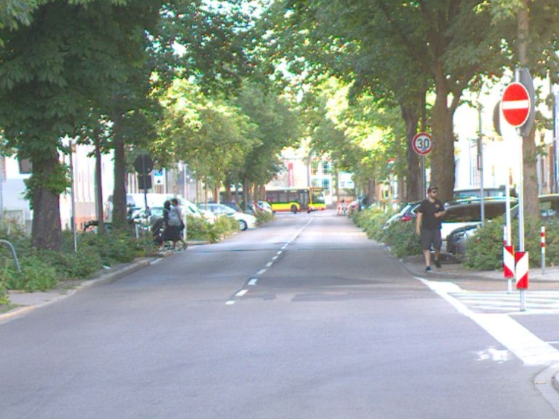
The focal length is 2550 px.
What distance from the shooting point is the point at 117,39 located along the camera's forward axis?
52561mm

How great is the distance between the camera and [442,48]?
211 ft

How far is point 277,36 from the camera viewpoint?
7785cm

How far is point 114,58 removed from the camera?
5249cm
